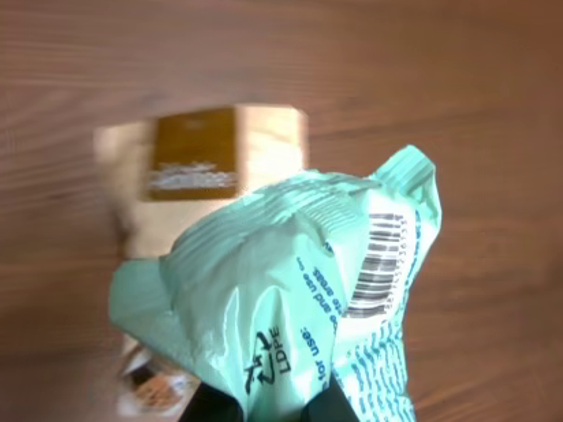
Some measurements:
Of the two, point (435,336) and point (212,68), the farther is point (435,336).
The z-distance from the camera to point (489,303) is 46 cm.
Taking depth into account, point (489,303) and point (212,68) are 36 cm apart.
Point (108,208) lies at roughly 33 cm from the camera.
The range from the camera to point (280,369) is 8 cm.
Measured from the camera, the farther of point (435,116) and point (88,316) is point (435,116).
